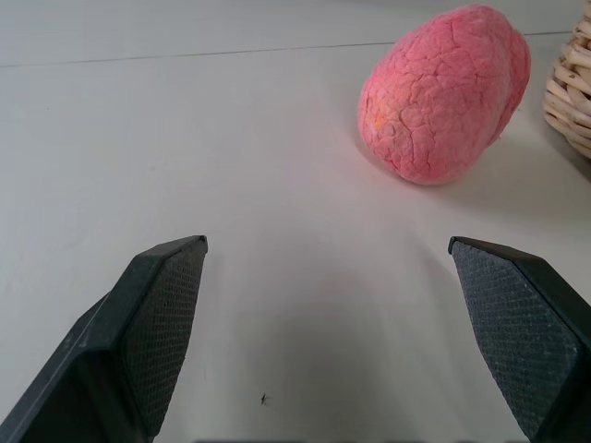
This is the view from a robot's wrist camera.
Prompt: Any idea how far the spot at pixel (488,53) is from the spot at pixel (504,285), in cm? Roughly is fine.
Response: Approx. 9 centimetres.

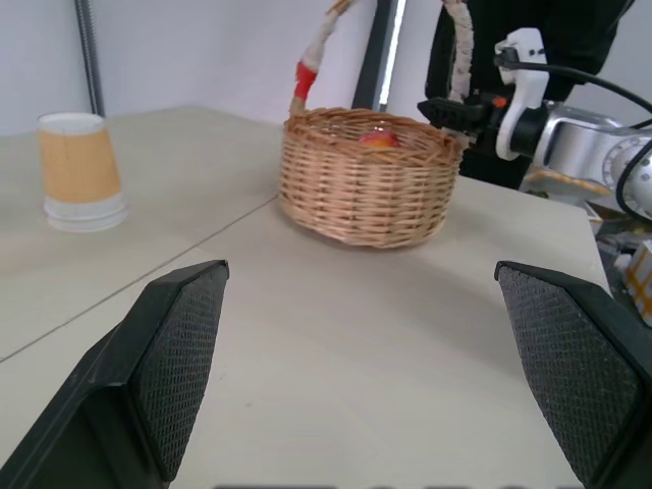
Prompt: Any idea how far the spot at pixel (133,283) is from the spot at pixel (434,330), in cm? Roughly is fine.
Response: Approx. 25 centimetres.

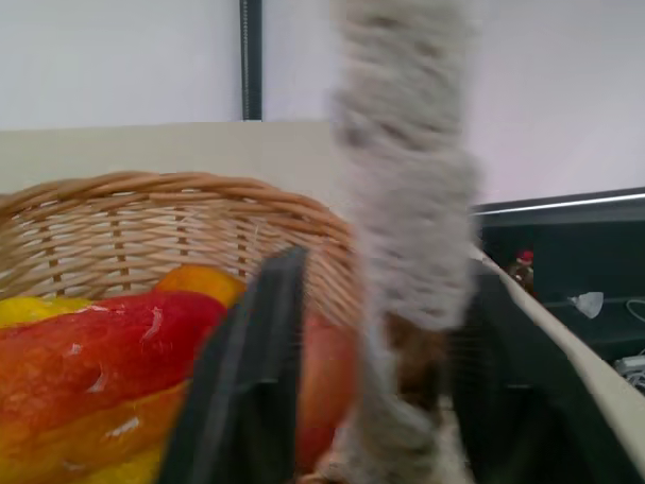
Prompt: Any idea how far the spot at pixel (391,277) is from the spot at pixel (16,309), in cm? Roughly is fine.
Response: Approx. 18 centimetres.

